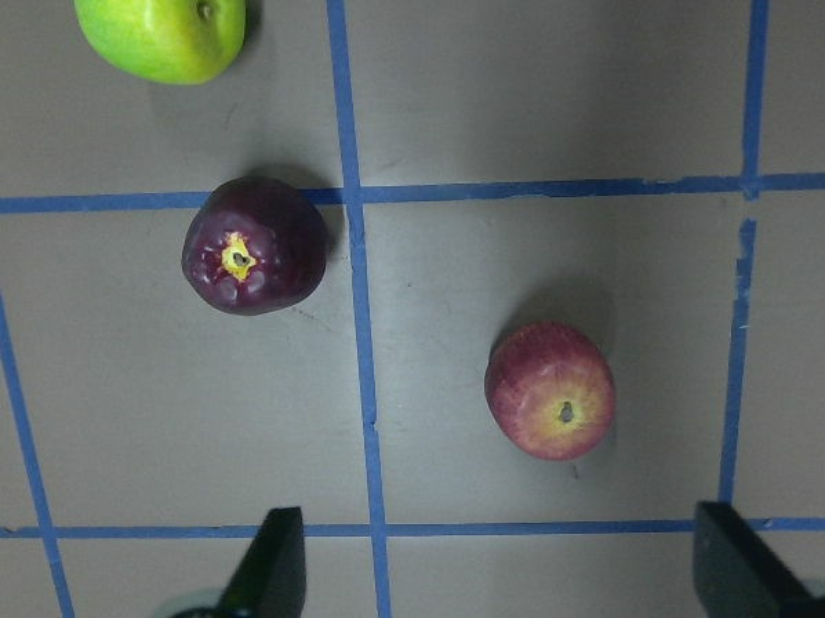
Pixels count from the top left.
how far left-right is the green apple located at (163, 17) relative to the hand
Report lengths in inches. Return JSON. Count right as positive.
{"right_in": -5.8}
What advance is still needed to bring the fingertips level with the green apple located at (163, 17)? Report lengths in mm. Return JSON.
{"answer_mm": 163}
